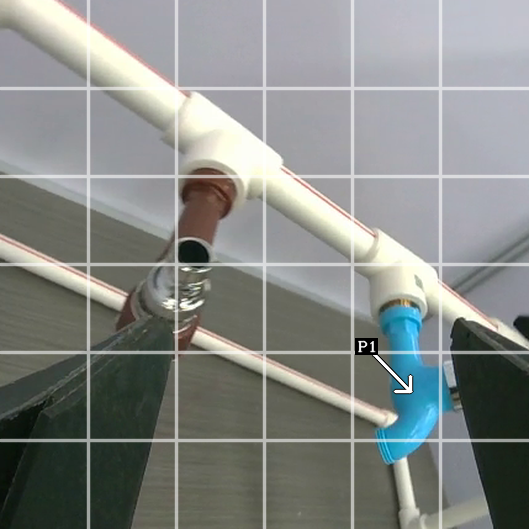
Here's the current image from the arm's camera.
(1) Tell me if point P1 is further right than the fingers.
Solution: yes
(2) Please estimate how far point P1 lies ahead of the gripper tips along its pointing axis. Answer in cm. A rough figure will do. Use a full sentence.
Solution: The axial distance from the jaws to point P1 is 4cm.
